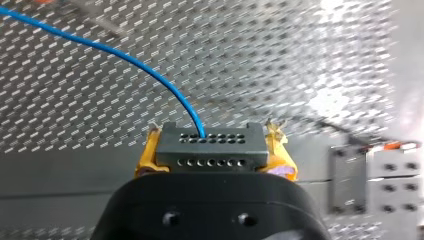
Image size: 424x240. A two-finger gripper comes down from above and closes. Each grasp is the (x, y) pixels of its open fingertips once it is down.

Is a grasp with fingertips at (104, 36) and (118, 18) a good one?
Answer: Yes

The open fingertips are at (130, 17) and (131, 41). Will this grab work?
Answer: No

